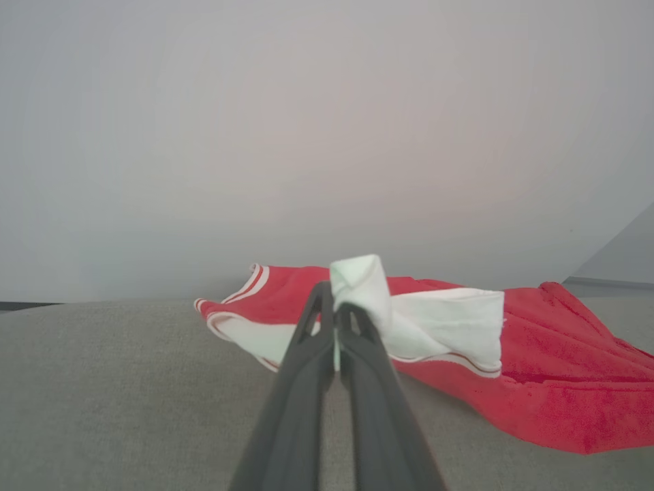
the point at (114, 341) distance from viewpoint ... 30.6 cm
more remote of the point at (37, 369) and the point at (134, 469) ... the point at (37, 369)
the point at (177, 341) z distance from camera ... 31.4 cm
